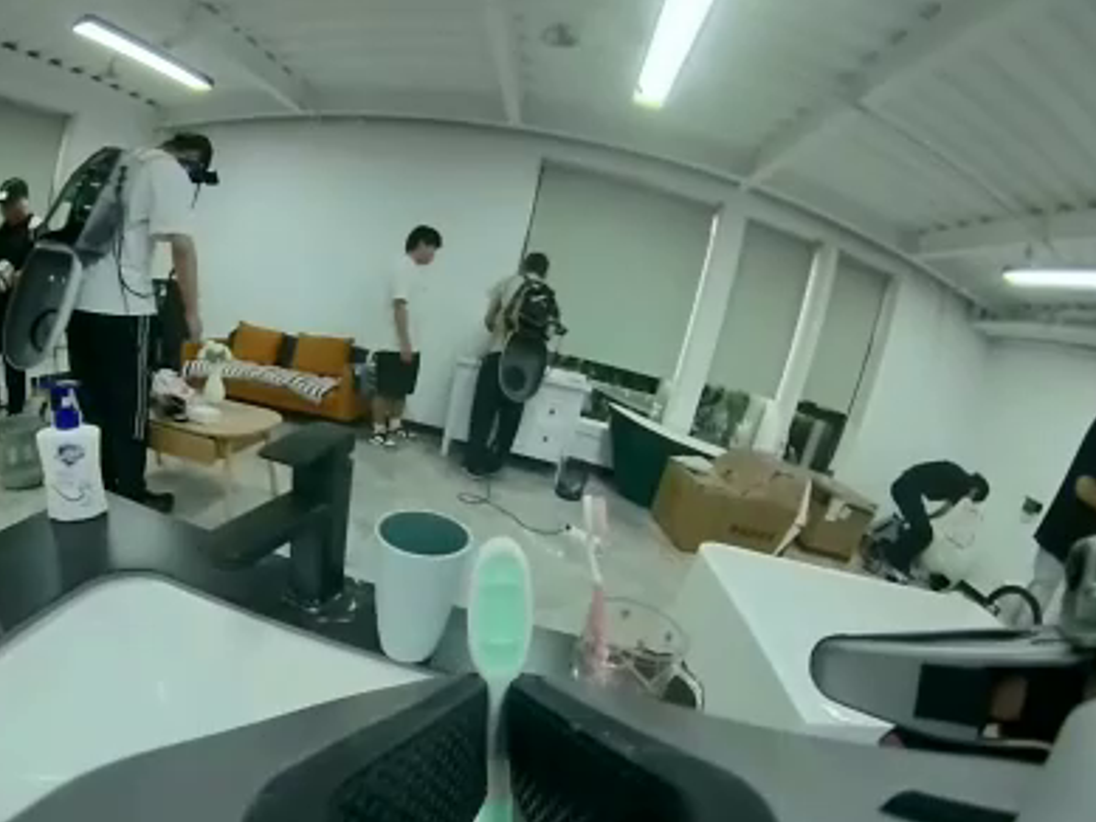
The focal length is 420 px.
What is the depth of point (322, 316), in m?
3.57
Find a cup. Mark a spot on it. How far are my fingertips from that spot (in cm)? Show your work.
Where the fingertips would meet: pixel (516, 668), depth ≈ 11.0 cm
Cup: pixel (412, 601), depth ≈ 32.1 cm
Forward = object depth − fingertip depth = 32.1 − 11.0 = 21.1 cm
Right of the fingertips ≈ -6.6 cm
Down from the fingertips ≈ 4.7 cm
Distance = √(forward² + right² + down²) = √(21.1² + (-6.6)² + 4.7²) = 22.6 cm
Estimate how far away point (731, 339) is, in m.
3.36
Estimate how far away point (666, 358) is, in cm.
353.9
